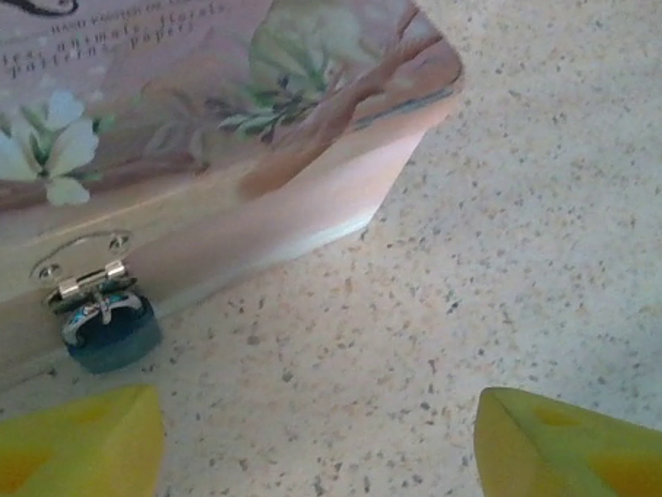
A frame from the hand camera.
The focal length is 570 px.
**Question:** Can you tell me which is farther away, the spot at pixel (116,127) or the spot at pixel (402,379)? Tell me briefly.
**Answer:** The spot at pixel (402,379).

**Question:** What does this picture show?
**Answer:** It shows part of a floral-decorated box with a metal fitting on its side, resting on a speckled surface between two yellow gripper fingers.

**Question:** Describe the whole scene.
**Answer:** A pinkish box with flowers and printed lettering on its lid sits at the upper left of a pale, speckled surface. A silver metal fitting is on its side, with a small teal and silver object next to it. Two yellow gripper fingers reach in from the lower corners.

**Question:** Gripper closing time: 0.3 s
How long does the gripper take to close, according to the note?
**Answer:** The gripper takes 0.3 s to close.

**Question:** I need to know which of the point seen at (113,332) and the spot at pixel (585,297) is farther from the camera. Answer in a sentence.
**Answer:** The spot at pixel (585,297) is the farther one.

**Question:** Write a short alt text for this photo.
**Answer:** A flower-patterned box on a speckled surface, seen from above a yellow gripper.

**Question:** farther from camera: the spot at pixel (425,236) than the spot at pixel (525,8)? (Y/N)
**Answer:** N

